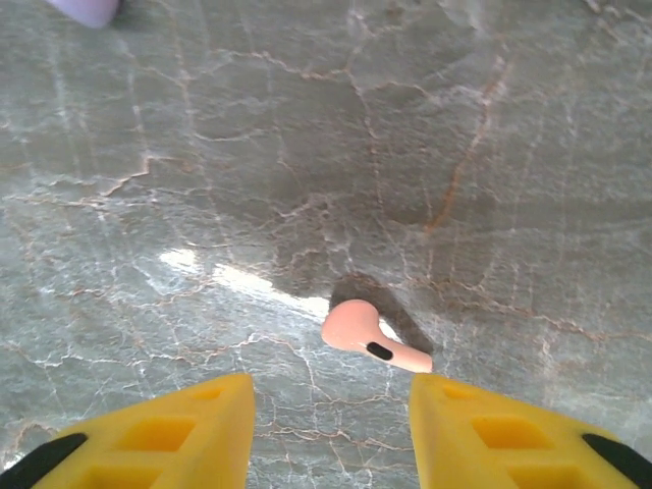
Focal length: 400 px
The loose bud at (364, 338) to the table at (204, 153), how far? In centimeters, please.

6.4 cm

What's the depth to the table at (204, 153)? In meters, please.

0.104 m

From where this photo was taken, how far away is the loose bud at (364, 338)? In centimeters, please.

10.4 cm

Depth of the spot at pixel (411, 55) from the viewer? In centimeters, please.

8.8 cm

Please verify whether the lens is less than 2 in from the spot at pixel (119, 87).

no

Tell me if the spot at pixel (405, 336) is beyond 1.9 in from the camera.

yes

